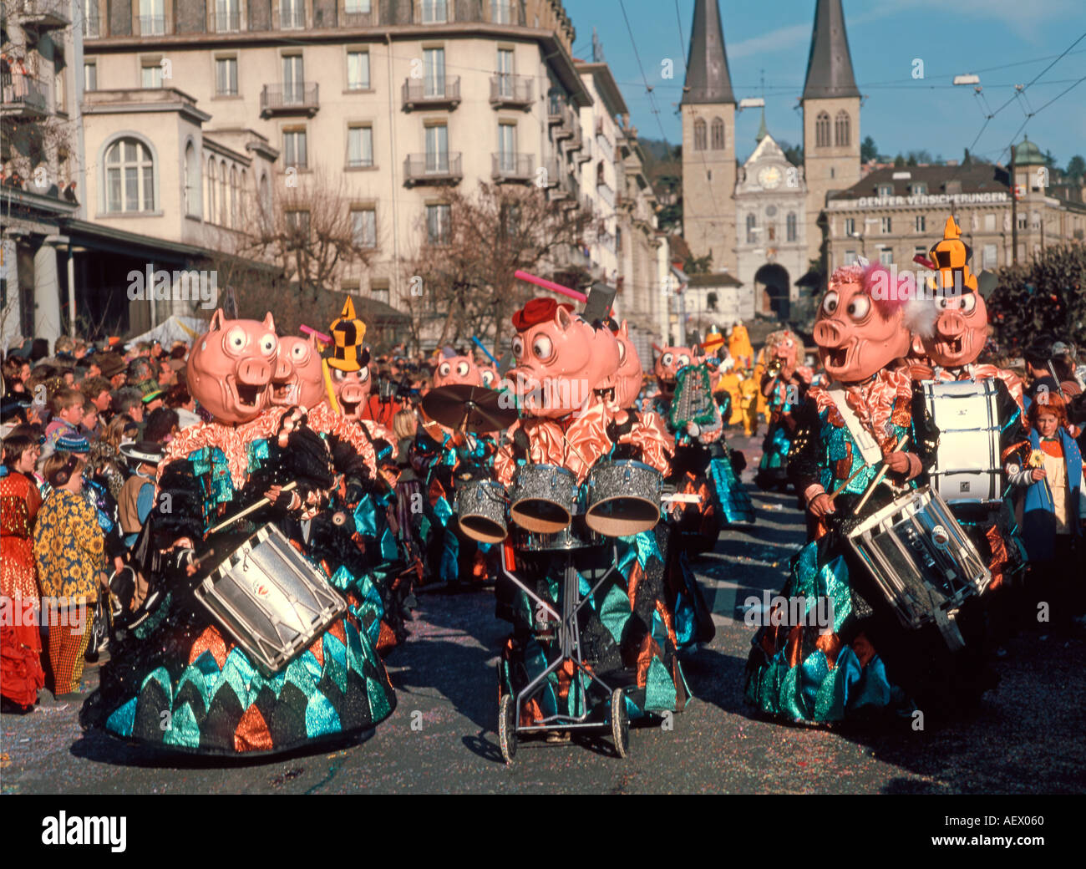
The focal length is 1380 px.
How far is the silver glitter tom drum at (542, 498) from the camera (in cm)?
602.3
